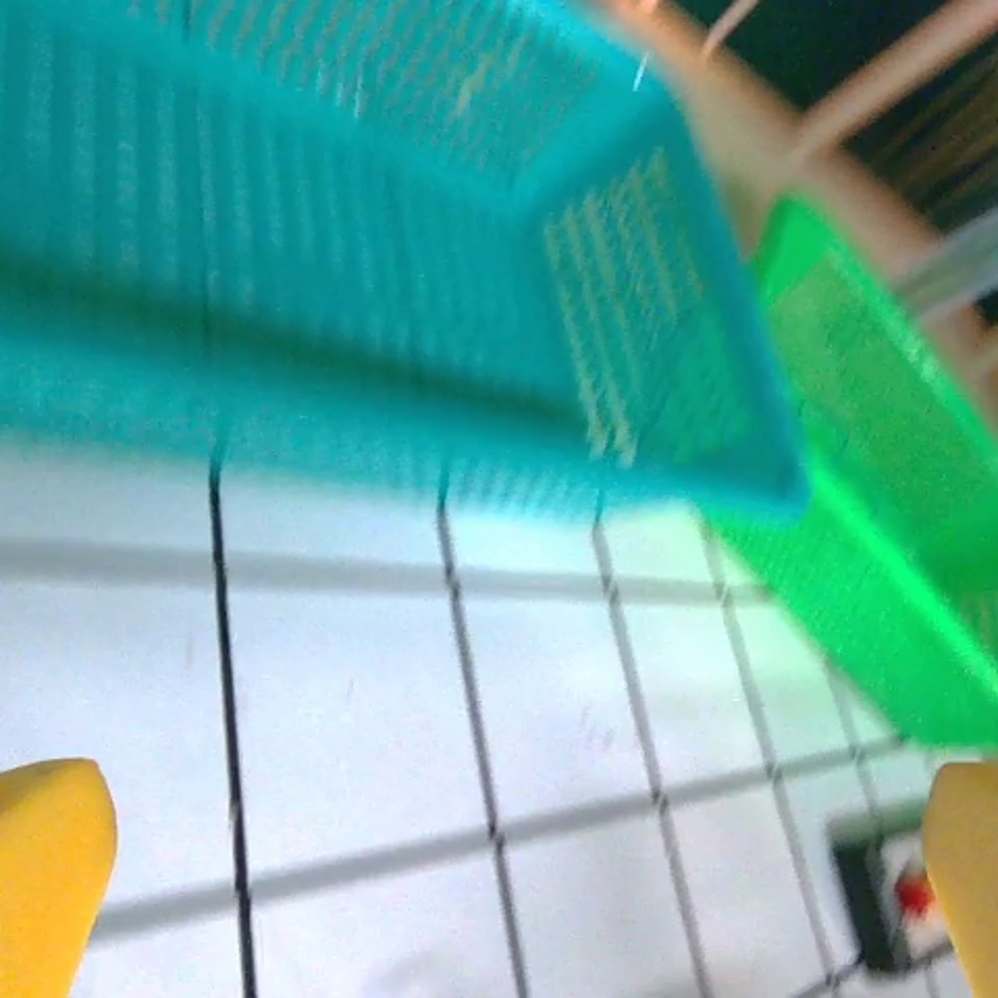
end effector to the green basket at (878,591) axial	11.9 inches.
the teal basket at (394,244) lateral offset	Left 2.2 inches.
the teal basket at (394,244) above/below tool axis (wrist cam)	Up 0.3 inches.
sideways alignment to the green basket at (878,591)	Right 7.7 inches.
TCP to the teal basket at (394,244) along tool axis	13.3 inches.
